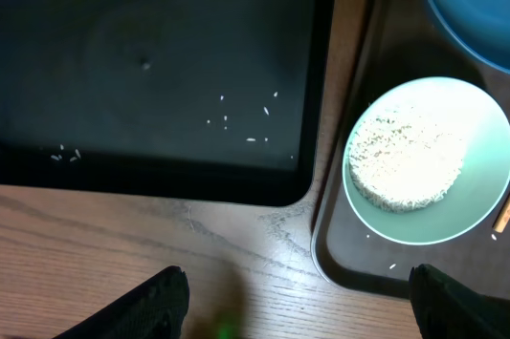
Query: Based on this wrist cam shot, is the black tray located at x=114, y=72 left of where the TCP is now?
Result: Yes.
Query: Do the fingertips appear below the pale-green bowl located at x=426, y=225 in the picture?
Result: Yes.
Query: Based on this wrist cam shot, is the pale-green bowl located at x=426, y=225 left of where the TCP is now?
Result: No.
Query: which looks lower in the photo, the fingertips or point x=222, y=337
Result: Point x=222, y=337 is lower in the photo.
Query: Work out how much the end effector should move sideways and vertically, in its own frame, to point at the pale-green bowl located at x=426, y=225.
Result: The gripper should go 10.4 centimeters to the right and 7.4 centimeters down.
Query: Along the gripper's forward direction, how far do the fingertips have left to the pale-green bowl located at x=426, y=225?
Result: I'd say 13.1 centimeters.
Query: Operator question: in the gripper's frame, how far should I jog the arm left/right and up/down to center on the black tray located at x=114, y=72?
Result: In the gripper frame, pointing the fingers straight at the black tray located at x=114, y=72 calls for a shift of 13.9 centimeters to the left and 3.8 centimeters up.
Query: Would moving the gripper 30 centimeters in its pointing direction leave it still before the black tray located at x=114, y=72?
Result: No.
